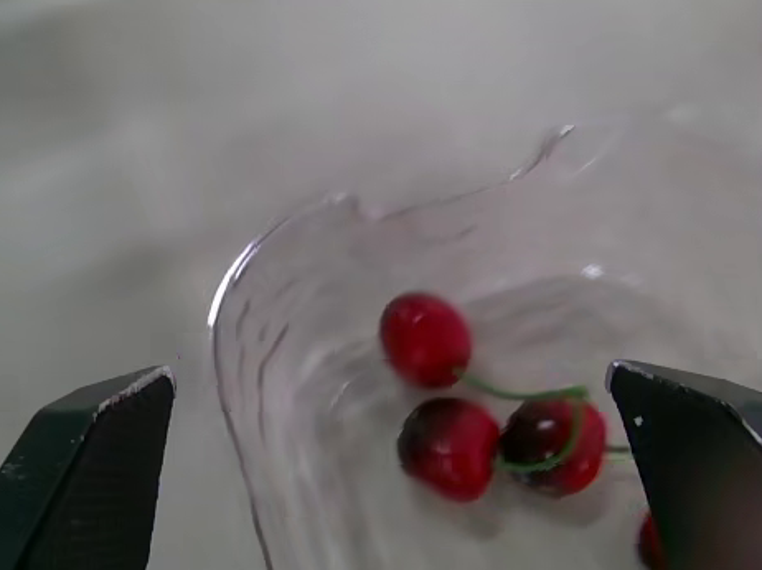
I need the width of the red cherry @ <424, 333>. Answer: 29mm.
